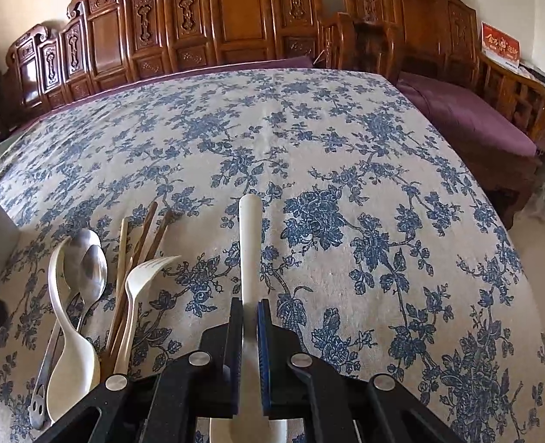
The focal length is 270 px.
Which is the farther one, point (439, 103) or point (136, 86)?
point (136, 86)

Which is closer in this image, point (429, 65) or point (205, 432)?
point (205, 432)

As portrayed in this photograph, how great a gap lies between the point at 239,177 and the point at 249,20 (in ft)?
3.543

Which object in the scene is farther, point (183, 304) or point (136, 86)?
point (136, 86)

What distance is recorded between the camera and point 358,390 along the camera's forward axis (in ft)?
0.216

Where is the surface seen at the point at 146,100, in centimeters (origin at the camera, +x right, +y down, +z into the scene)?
(-24.2, -24.5, 44.5)

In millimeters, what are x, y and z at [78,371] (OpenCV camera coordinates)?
(-113, 87, 107)

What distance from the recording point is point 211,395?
0.062m

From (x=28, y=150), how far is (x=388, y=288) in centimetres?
69.4

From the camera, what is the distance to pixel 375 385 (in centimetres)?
6.2

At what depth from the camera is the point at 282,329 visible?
97 mm

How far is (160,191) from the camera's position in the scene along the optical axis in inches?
9.21

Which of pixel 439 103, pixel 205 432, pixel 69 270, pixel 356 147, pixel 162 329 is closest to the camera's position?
pixel 205 432

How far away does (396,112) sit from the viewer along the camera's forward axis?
349 millimetres

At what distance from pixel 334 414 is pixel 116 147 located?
380 mm

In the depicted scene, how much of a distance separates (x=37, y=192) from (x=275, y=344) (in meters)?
0.385

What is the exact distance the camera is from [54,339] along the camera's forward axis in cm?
13.0

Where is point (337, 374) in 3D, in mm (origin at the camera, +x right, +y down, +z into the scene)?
(21, 46, 70)

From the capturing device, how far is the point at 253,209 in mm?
162

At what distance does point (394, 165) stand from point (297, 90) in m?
0.234

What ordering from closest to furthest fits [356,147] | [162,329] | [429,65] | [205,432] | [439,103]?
[205,432], [162,329], [356,147], [439,103], [429,65]

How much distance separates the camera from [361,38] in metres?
0.616

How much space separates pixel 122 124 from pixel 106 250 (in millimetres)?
283
